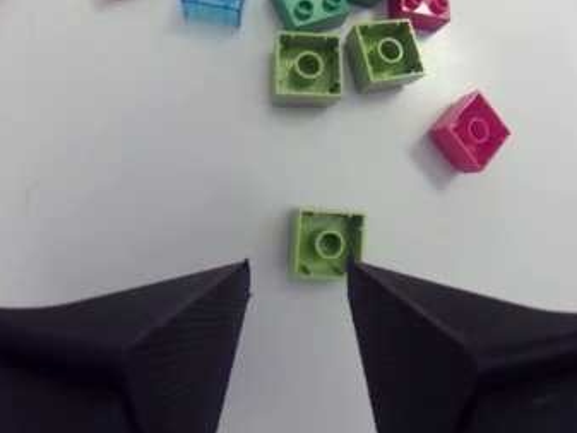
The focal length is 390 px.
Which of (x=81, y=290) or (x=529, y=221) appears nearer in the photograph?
(x=81, y=290)

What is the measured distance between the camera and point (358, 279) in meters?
0.10

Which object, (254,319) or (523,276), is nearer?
(254,319)

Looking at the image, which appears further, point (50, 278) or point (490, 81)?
point (490, 81)

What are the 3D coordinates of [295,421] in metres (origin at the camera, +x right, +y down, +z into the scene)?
(0.003, 0.119, 0.201)

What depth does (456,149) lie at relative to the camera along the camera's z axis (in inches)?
7.42

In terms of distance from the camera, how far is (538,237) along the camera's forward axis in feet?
0.71

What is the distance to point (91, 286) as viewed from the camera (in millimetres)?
184

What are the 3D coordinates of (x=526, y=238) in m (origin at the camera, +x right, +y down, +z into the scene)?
(0.151, 0.018, 0.215)

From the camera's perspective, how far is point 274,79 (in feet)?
0.56

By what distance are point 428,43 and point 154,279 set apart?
0.20 metres

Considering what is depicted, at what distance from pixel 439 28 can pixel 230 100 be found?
128mm

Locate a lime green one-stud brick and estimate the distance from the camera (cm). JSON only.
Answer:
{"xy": [326, 242], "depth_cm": 18.9}

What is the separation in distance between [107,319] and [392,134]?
17.9cm

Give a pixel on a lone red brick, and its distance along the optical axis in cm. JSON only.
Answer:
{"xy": [468, 130], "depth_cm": 18.3}

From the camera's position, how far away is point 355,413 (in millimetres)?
205

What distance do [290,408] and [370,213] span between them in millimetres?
118

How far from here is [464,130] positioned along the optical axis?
7.30 inches

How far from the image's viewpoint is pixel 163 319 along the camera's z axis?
54 mm
